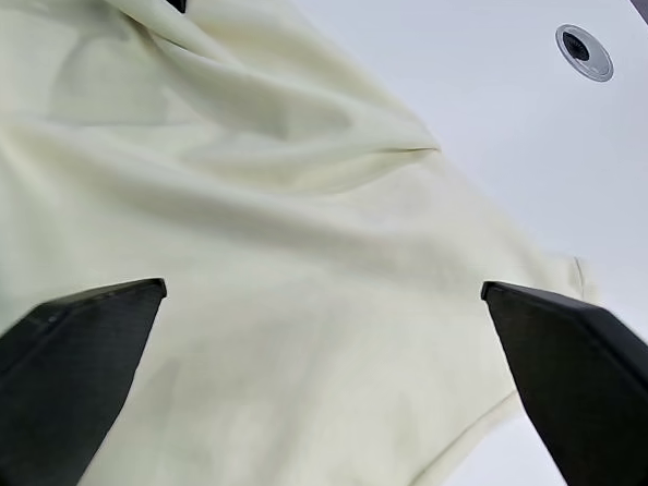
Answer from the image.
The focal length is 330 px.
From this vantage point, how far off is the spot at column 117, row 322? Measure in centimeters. 8.0
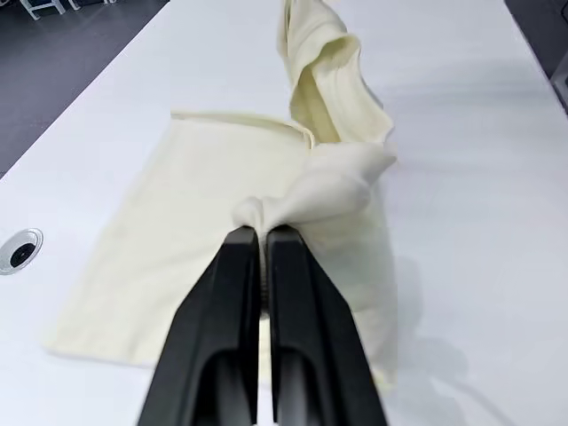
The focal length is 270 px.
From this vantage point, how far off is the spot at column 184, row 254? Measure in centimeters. 28.3
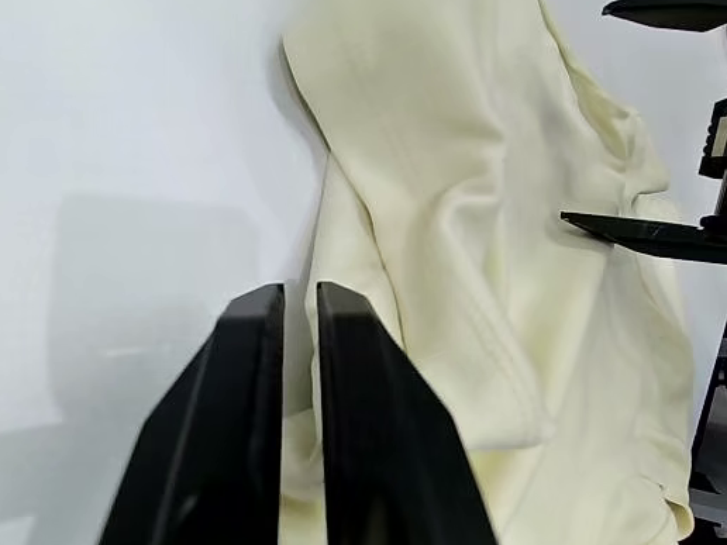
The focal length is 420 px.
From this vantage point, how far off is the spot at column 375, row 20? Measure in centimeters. 13.5
